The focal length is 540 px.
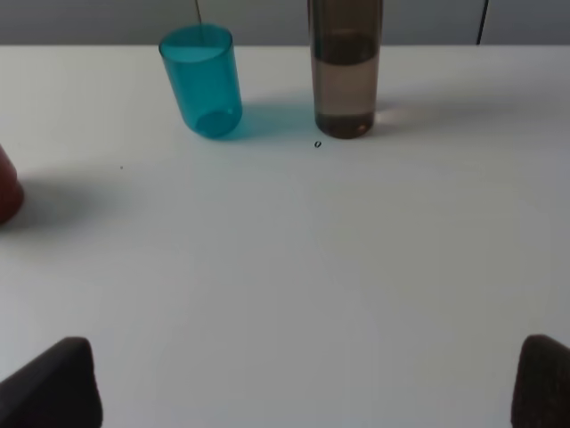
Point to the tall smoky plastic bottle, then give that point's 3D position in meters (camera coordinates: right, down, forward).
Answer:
(345, 80), at (0.052, -0.120, 0.487)

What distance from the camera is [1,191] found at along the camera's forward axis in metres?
0.47

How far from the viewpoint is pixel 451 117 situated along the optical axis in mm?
550

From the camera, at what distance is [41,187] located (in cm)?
52.2

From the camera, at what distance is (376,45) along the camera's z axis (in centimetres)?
47.2

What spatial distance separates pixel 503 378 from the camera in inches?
14.18

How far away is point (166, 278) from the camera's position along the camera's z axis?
43.7 centimetres

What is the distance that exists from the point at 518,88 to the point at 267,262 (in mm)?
336

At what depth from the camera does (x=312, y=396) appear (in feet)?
1.18

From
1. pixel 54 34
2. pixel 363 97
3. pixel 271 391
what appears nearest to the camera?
pixel 271 391

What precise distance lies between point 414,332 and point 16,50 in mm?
580

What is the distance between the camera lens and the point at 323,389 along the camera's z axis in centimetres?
36.3

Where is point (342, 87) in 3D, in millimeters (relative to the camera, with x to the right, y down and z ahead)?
(50, -116, 494)

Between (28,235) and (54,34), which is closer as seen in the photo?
(28,235)

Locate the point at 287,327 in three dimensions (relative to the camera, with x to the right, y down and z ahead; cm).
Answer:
(0.0, 8.2, 39.7)

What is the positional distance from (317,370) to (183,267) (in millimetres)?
141

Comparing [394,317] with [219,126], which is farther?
[219,126]

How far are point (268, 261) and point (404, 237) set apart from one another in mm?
114
